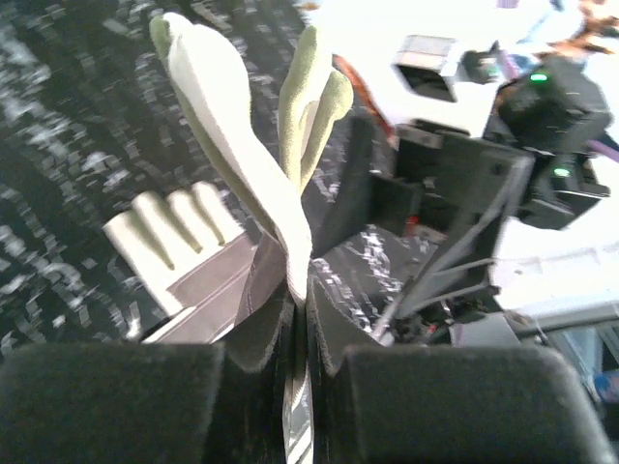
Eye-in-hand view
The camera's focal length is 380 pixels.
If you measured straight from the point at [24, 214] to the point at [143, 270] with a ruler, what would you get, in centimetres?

about 11.8cm

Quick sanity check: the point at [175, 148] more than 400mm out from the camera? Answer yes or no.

yes

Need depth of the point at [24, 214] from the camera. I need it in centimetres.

about 34.7cm

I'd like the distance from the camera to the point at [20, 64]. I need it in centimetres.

about 39.4cm

